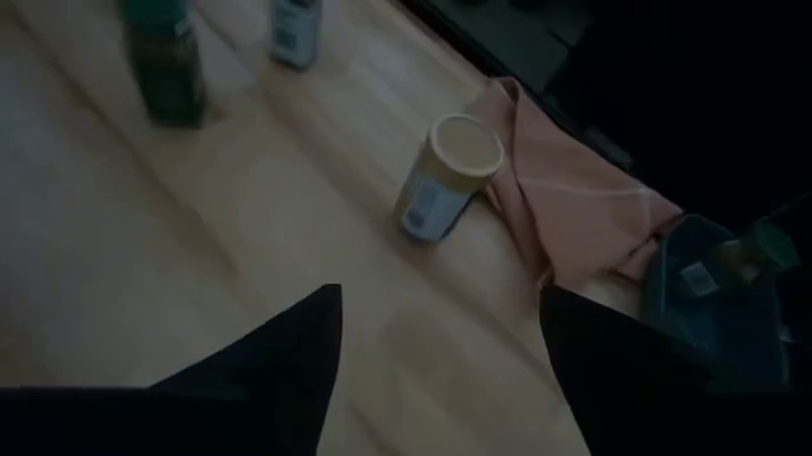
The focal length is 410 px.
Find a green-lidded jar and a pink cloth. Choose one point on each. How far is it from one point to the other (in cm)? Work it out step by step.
Green-lidded jar: pixel (159, 33), depth ≈ 28.8 cm
Pink cloth: pixel (585, 215), depth ≈ 42.9 cm
Difference in the image plane ≈ 38.1 cm
Depth difference = 42.9 − 28.8 = 14.1 cm
Distance = √(difference in the image plane² + depth difference²) = √(38.1² + 14.1²) = 40.6 cm
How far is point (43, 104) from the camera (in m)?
0.344
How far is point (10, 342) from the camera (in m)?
0.260
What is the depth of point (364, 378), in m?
0.311
